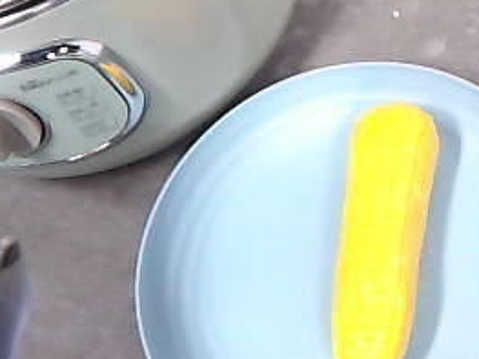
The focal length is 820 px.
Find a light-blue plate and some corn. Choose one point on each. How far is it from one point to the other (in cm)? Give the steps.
Light-blue plate: pixel (239, 248), depth ~ 39.8 cm
Corn: pixel (397, 143), depth ~ 37.5 cm
Offset across the image ~ 9.1 cm
Depth offset = 39.8 - 37.5 = 2.3 cm
Distance = sqrt(offset across the image**2 + depth offset**2) = sqrt(9.1**2 + 2.3**2) = 9.4 cm
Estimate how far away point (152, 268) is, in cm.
38.7
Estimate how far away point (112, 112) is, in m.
0.378
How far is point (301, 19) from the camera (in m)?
0.479
